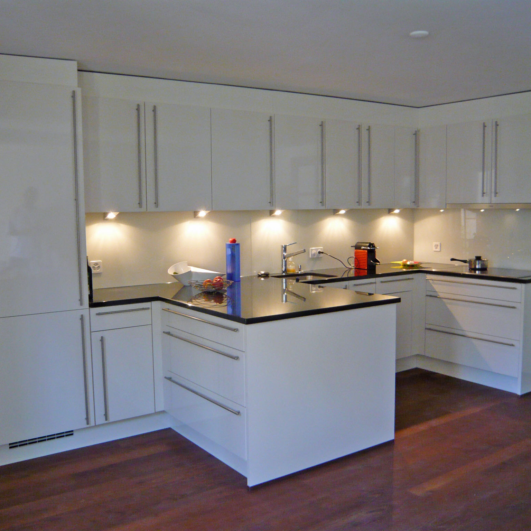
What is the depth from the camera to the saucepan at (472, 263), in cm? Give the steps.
Edges: (450, 260), (487, 260)
Physical size parallel to the image plane ≈ 32.8 cm
Size in pixels = 487 - 450 = 37 px
Focal length ≈ 570 px
Distance from the camera = focal length · physical size / size in pixels = 570 · 32.8 / 37 = 505.3 cm
